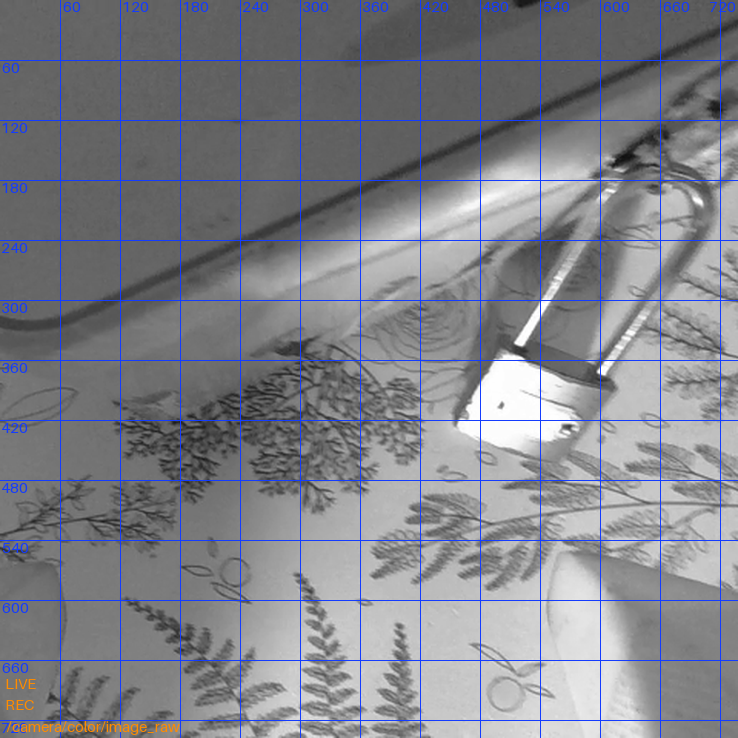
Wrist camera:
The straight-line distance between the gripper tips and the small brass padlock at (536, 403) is 7.8 centimetres.
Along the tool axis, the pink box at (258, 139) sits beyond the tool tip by 1.9 centimetres.
